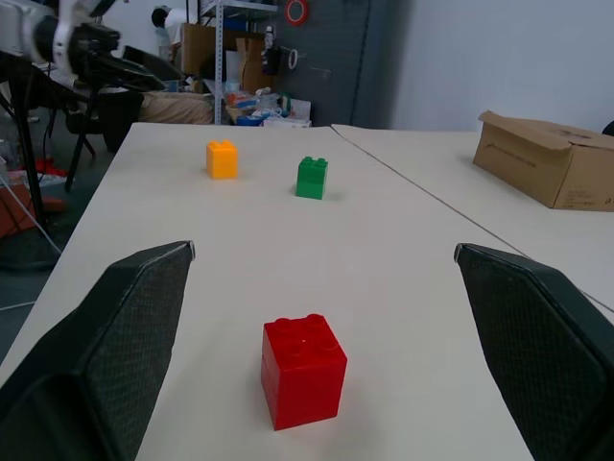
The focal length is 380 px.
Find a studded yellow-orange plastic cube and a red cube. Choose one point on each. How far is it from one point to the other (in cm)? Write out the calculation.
Studded yellow-orange plastic cube: pixel (223, 154), depth ≈ 44.8 cm
Red cube: pixel (303, 357), depth ≈ 16.4 cm
Gap across the image ≈ 17.2 cm
Depth gap = 44.8 - 16.4 = 28.4 cm
Straight-line distance = sqrt(gap across the image^2 + depth gap^2) = sqrt(17.2^2 + 28.4^2) = 33.2 cm
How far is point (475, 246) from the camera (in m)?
0.094
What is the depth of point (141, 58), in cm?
43.0
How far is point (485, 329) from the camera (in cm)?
8.5
